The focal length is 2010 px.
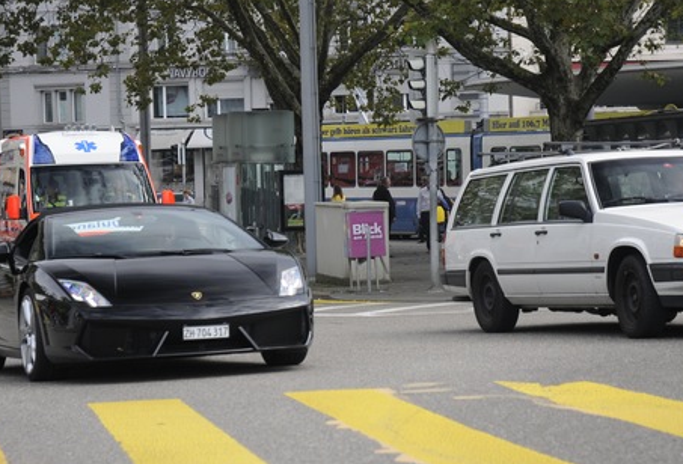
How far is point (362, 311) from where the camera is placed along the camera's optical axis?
26659mm

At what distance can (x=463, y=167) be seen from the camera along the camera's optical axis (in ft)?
190

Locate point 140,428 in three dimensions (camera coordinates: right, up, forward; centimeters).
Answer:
(-107, -105, 1072)

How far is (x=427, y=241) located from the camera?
4912 cm

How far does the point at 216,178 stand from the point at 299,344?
30413mm

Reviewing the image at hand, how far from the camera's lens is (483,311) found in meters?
18.8

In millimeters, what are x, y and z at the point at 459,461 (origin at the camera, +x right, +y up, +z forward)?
(527, -1030, 8989)

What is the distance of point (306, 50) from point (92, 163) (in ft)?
13.6

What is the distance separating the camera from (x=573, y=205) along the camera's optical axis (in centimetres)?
1703

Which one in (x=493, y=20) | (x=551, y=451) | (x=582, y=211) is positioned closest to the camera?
(x=551, y=451)

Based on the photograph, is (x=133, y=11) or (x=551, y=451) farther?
(x=133, y=11)

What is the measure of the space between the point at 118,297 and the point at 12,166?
1921 centimetres

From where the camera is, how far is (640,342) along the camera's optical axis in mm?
15778

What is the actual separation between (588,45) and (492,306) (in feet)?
40.0

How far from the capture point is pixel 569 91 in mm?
34432

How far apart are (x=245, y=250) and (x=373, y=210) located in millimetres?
16637

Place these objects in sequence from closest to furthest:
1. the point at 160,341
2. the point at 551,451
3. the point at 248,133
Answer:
the point at 551,451 < the point at 160,341 < the point at 248,133

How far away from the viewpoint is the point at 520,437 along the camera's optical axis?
977 centimetres

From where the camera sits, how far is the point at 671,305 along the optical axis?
15798 millimetres

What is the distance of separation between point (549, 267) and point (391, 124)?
98.3 ft

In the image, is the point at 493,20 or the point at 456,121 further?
the point at 456,121

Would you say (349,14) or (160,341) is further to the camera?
(349,14)

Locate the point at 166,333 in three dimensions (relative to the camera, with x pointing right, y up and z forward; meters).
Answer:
(-1.17, -0.68, 13.41)
